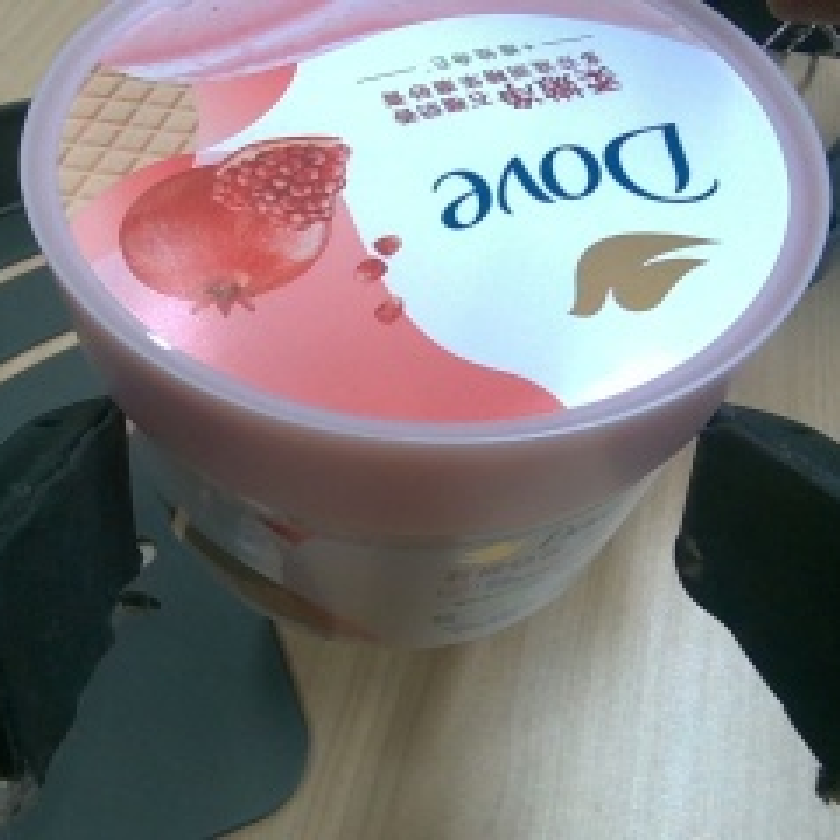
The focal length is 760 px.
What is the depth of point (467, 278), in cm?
7.1
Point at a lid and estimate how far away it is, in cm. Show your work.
Position in the image: (428, 211)
Edges: (33, 211), (824, 211)
Apparent span = 824 − 33 = 791 px
True span ≈ 7.9 cm
Distance = focal length × true span ÷ apparent span = 760 × 7.9 ÷ 791 = 7.6 cm
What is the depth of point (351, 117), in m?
0.081
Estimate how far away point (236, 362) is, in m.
0.066
